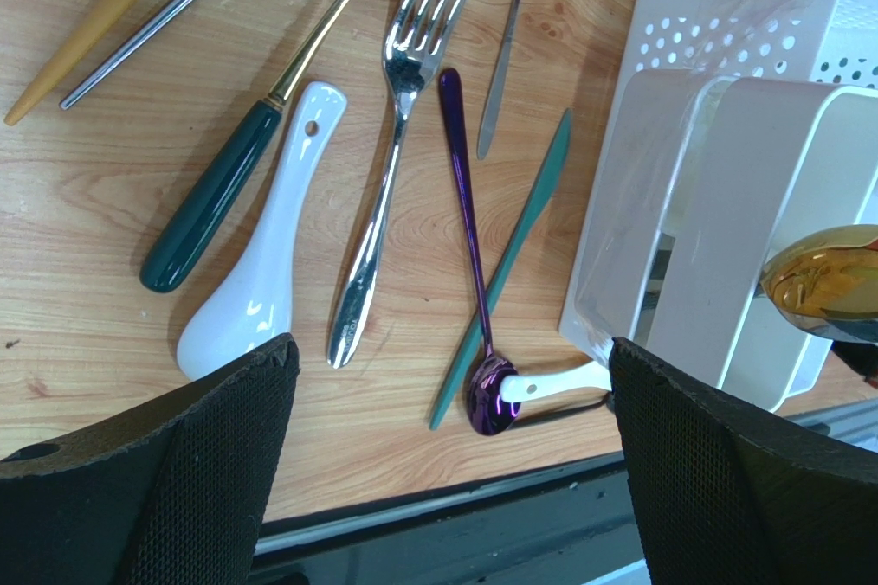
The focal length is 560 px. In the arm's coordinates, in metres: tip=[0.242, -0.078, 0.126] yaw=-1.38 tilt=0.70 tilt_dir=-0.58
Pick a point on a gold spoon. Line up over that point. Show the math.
Gold spoon: pixel (209, 196)
Going straight down, the gripper lands at: (313, 226)
Error right in the picture ~ -0.042 m
Error up in the picture ~ 0.022 m
Picture right, in the arm's axes = (cos(yaw), sin(yaw)) = (cos(-1.38), sin(-1.38)) = (0.190, -0.982)
Picture up, in the arm's axes = (-sin(yaw), cos(yaw)) = (0.982, 0.190)
Move = error right * picture right + error up * picture up = -0.042 * (0.190, -0.982) + 0.022 * (0.982, 0.190) = (0.014, 0.045) m
Goal = tip + move = (0.242, -0.078) + (0.014, 0.045) = (0.256, -0.033) m
Length of the move = sqrt(0.014**2 + 0.045**2) = 0.047 m
Lined up before moving (within 0.02 m)? 0.047 >= 0.02, so no
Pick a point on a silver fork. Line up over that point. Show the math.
Silver fork: pixel (429, 8)
Going straight down, the gripper lands at: (313, 226)
Error right in the picture ~ 0.055 m
Error up in the picture ~ 0.089 m
Picture right, in the arm's axes = (cos(yaw), sin(yaw)) = (cos(-1.38), sin(-1.38)) = (0.190, -0.982)
Picture up, in the arm's axes = (-sin(yaw), cos(yaw)) = (0.982, 0.190)
Move = error right * picture right + error up * picture up = 0.055 * (0.190, -0.982) + 0.089 * (0.982, 0.190) = (0.098, -0.037) m
Goal = tip + move = (0.242, -0.078) + (0.098, -0.037) = (0.340, -0.115) m
Length of the move = sqrt(0.098**2 + (-0.037)**2) = 0.105 m
Lined up before moving (within 0.02 m)? 0.105 >= 0.02, so no
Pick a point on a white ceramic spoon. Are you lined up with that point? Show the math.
White ceramic spoon: pixel (244, 315)
Going straight down, the gripper lands at: (313, 226)
Error right in the picture ~ -0.036 m
Error up in the picture ~ -0.028 m
Picture right, in the arm's axes = (cos(yaw), sin(yaw)) = (cos(-1.38), sin(-1.38)) = (0.190, -0.982)
Picture up, in the arm's axes = (-sin(yaw), cos(yaw)) = (0.982, 0.190)
Move = error right * picture right + error up * picture up = -0.036 * (0.190, -0.982) + (-0.028) * (0.982, 0.190) = (-0.034, 0.030) m
Goal = tip + move = (0.242, -0.078) + (-0.034, 0.030) = (0.208, -0.048) m
Length of the move = sqrt((-0.034)**2 + 0.030**2) = 0.045 m
Lined up (within 0.02 m)? 0.045 >= 0.02, so no
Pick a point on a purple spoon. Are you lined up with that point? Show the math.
Purple spoon: pixel (494, 413)
Going straight down, the gripper lands at: (313, 226)
Error right in the picture ~ 0.096 m
Error up in the picture ~ -0.129 m
Picture right, in the arm's axes = (cos(yaw), sin(yaw)) = (cos(-1.38), sin(-1.38)) = (0.190, -0.982)
Picture up, in the arm's axes = (-sin(yaw), cos(yaw)) = (0.982, 0.190)
Move = error right * picture right + error up * picture up = 0.096 * (0.190, -0.982) + (-0.129) * (0.982, 0.190) = (-0.108, -0.119) m
Goal = tip + move = (0.242, -0.078) + (-0.108, -0.119) = (0.134, -0.197) m
Length of the move = sqrt((-0.108)**2 + (-0.119)**2) = 0.161 m
Lined up (within 0.02 m)? 0.161 >= 0.02, so no
